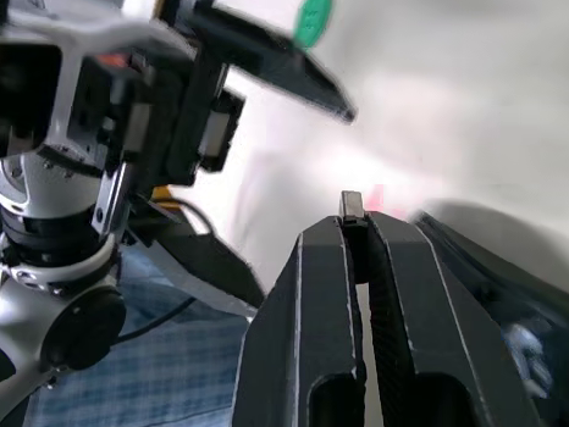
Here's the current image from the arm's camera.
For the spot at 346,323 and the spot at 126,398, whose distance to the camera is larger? spot at 126,398
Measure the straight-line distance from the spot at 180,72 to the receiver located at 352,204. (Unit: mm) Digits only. 105
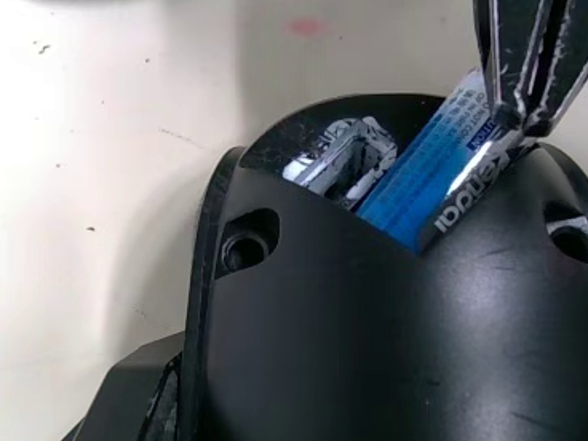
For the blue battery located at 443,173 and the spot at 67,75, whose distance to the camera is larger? spot at 67,75
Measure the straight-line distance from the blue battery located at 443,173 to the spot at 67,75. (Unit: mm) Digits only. 79
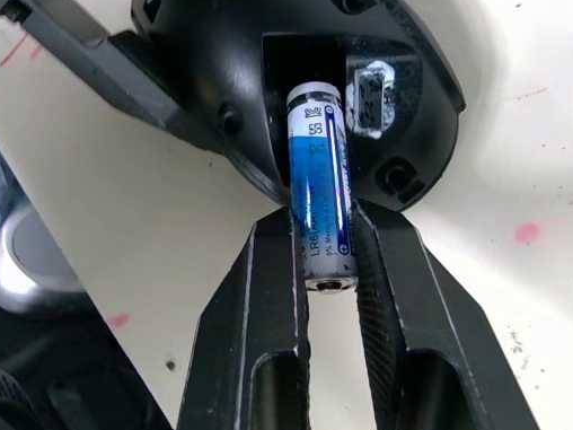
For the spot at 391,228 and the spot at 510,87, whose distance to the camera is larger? spot at 510,87
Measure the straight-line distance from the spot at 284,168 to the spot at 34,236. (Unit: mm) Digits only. 271
